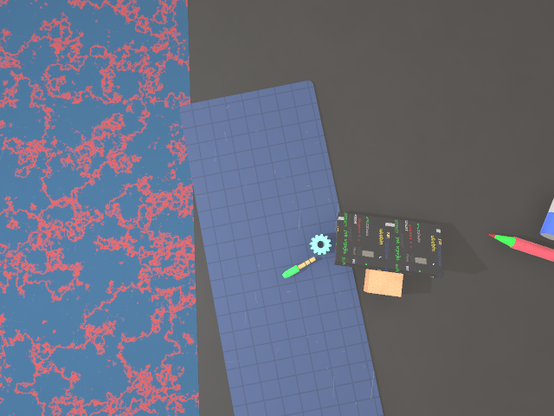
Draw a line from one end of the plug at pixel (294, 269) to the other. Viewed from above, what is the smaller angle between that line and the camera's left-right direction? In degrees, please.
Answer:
30
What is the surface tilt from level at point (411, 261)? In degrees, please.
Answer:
26
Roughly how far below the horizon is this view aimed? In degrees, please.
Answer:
84
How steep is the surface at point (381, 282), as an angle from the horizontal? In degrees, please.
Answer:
0
